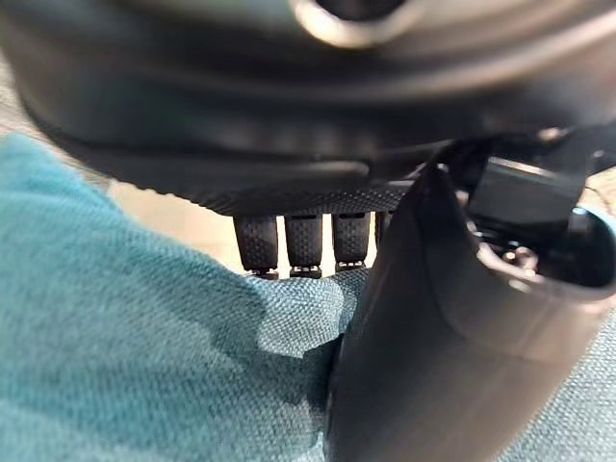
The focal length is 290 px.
From the camera, how far is point column 390, row 328? 6.3 cm
Depth to point column 38, row 218, please. 8.6 cm
Point column 353, row 199 — depth? 8.3 cm
Which would the camera see as farther away: point column 402, row 416 or point column 12, row 183? Point column 12, row 183
How far is point column 353, row 199 from point column 390, row 328? 3.7 cm
depth from camera for point column 18, row 239 8.2 cm
What's the distance between point column 18, row 239 and point column 38, row 218? 0.8 cm
